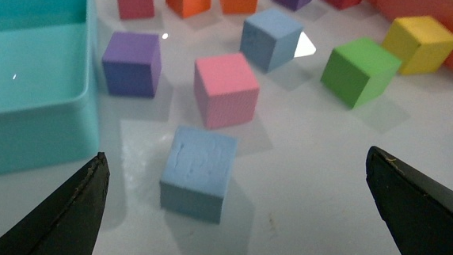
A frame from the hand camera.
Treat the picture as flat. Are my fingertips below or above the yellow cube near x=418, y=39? Below.
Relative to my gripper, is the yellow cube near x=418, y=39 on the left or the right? Right.
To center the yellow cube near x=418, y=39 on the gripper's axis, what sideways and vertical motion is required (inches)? 11 inches right, then 4 inches down.
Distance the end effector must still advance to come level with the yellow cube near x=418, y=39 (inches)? 13 inches.
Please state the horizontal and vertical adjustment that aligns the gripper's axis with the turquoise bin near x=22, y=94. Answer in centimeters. 24 centimeters left, then 14 centimeters down.
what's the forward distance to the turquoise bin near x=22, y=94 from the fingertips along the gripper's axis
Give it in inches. 10 inches.
